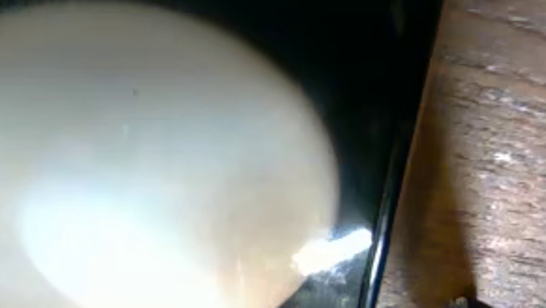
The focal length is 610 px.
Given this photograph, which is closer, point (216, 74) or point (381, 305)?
point (216, 74)

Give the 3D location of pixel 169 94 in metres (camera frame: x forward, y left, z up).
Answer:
(0.062, 0.011, 0.006)

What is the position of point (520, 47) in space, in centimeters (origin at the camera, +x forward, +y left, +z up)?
(7.8, -2.9, 1.3)

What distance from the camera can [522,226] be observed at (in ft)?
0.31

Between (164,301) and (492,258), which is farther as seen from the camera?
(492,258)

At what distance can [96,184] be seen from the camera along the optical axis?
0.07 metres

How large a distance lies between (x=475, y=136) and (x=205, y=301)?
41 mm

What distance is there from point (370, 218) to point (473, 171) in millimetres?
18

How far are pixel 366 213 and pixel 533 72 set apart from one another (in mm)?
27

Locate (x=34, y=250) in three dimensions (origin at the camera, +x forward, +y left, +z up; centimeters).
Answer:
(7.0, 2.8, -1.2)

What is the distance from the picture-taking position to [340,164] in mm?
73

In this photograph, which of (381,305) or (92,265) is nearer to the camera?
(92,265)

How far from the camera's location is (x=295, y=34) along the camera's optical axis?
6.3cm

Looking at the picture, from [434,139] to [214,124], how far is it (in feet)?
0.11

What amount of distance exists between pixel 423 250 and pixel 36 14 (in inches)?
2.58

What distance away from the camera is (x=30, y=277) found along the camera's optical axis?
0.07m

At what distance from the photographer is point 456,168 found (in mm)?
87

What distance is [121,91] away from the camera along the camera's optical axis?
0.06m

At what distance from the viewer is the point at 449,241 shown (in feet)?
0.31

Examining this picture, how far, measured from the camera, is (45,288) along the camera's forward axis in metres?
0.07

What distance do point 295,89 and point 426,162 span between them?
0.03 m
